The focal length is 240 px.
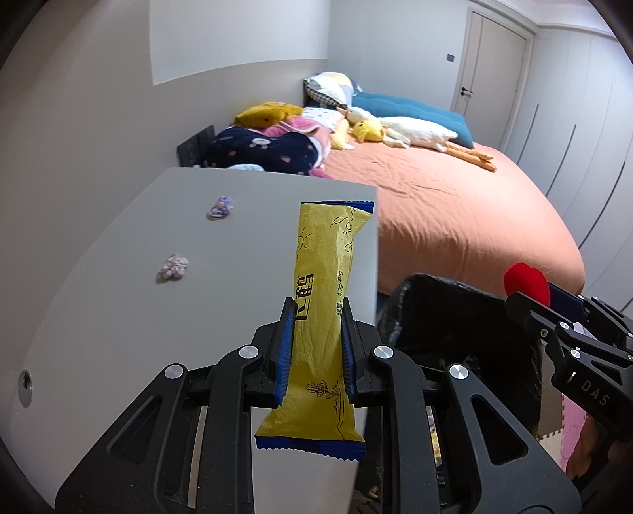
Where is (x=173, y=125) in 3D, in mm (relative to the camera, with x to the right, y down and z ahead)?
(-355, -311, 463)

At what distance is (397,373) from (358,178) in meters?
1.044

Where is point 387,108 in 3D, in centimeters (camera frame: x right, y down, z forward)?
(52.4, -107.8, 156.4)

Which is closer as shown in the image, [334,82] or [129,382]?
[129,382]

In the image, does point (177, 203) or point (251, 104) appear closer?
point (177, 203)

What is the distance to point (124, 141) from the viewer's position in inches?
13.02

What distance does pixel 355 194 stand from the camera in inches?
17.00

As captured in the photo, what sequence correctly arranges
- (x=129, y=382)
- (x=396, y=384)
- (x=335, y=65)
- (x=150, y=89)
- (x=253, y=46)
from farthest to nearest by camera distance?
(x=335, y=65), (x=253, y=46), (x=150, y=89), (x=129, y=382), (x=396, y=384)

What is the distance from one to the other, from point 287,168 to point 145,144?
13.52 inches

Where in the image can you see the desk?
(197,276)

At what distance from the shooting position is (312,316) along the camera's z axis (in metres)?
0.103

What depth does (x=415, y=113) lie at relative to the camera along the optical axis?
154.1 cm

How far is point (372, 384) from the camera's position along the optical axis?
68 mm

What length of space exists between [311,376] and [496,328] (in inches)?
19.32

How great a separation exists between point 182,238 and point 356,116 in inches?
59.22

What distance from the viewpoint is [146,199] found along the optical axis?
0.405 m

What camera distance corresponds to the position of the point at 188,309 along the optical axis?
0.252 m

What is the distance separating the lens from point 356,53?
203.9cm
